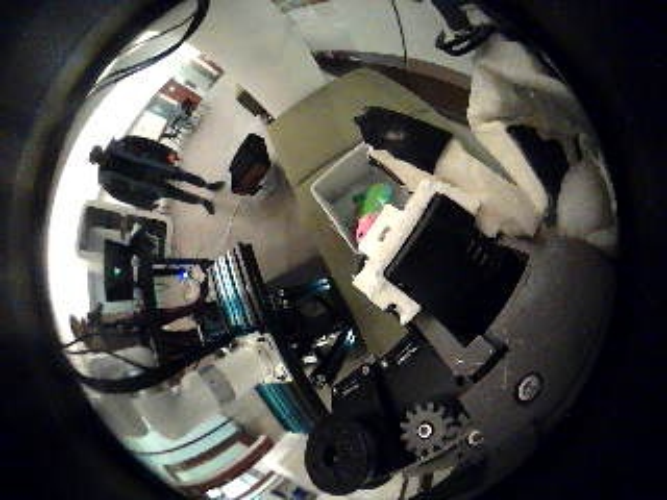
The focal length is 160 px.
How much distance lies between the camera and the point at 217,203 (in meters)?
1.69

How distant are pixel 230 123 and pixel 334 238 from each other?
297.8cm

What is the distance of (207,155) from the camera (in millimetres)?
2048

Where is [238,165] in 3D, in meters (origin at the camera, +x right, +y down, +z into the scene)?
(-0.763, -0.676, 1.104)

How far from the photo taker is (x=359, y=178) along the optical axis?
52.3 centimetres

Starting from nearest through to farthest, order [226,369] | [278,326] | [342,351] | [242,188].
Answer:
1. [226,369]
2. [278,326]
3. [342,351]
4. [242,188]

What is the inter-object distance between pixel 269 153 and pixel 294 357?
67.60 inches

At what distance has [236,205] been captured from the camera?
4.979 feet

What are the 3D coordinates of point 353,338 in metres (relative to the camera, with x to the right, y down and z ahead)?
(0.096, 0.380, 0.584)

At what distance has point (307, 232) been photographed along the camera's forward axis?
1169 mm

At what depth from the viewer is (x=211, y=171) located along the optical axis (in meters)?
1.87

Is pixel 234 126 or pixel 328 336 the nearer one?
pixel 328 336

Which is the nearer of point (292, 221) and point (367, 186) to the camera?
point (367, 186)

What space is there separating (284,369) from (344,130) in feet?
2.92

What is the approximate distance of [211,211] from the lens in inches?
67.83

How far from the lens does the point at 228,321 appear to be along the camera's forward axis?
0.40m

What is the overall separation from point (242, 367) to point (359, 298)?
0.42 meters

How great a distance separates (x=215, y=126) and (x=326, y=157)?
3479 millimetres

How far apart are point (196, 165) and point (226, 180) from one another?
1494 millimetres

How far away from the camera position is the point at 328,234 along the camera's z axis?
60.3cm

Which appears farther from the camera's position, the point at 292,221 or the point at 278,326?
the point at 292,221

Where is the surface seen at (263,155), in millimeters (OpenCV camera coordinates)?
(-517, -712, 1060)

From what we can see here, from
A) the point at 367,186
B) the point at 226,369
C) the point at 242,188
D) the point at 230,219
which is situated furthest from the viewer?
the point at 230,219
